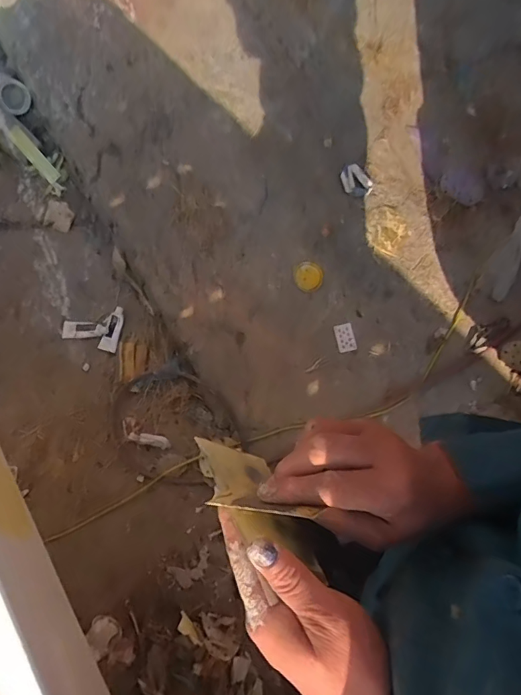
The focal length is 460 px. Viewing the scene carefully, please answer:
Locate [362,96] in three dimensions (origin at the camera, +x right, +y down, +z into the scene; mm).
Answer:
(338, -835, 1558)

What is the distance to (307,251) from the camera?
57.48 inches

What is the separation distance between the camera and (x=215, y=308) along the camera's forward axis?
4.548ft

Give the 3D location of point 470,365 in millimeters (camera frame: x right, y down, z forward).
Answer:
(657, 57, 1443)

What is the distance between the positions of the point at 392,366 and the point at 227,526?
3.905 ft

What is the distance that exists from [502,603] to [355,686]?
0.099m

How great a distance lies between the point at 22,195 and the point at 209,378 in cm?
98.1

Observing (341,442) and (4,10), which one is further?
(4,10)

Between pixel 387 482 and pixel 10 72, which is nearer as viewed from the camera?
pixel 387 482

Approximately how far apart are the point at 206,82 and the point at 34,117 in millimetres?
670

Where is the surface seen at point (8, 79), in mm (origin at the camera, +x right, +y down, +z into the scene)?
(-909, -966, 1646)

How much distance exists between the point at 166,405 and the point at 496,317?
42.58 inches

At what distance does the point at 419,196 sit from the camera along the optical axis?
150.6 cm

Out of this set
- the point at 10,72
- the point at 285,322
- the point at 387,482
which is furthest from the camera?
the point at 10,72

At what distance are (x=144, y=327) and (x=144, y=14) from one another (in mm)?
1015

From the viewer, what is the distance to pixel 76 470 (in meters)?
1.374

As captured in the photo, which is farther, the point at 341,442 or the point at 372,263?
the point at 372,263

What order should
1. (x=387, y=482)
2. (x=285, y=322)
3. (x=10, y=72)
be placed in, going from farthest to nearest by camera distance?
(x=10, y=72) > (x=285, y=322) > (x=387, y=482)

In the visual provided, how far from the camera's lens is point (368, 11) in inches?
63.46

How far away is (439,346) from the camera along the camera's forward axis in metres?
1.437

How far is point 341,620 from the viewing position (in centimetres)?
28.1

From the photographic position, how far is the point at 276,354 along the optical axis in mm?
1400

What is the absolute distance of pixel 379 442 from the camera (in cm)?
34.7
